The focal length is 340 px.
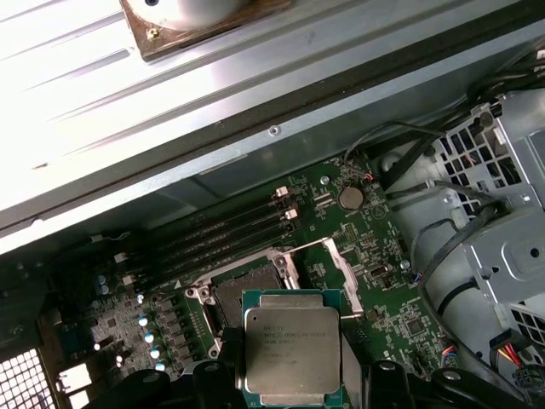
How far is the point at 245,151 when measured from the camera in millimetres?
153

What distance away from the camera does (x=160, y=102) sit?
314 mm

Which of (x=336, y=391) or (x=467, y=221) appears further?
(x=467, y=221)

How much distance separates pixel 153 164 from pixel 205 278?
0.163 meters

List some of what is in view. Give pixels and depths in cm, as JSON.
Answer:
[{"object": "cpu", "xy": [291, 348], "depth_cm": 15.0}]

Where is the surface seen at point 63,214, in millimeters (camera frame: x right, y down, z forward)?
(-93, 2, 148)

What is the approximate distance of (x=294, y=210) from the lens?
28.2 centimetres

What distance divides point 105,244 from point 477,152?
1.004 feet

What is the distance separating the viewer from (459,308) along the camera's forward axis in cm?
29.4

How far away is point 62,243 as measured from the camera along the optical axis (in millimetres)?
228

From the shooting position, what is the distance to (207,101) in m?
0.313

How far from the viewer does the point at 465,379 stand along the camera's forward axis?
9.8 centimetres

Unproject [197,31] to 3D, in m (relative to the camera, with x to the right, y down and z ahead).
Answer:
(-0.071, -0.167, 0.314)

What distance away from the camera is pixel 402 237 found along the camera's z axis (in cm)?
29.3

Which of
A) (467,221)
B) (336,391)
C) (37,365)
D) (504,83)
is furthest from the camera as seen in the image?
(467,221)

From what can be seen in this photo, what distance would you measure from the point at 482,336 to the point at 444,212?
4.44 inches

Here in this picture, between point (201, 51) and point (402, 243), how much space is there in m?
0.255

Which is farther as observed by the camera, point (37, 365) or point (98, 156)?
point (98, 156)
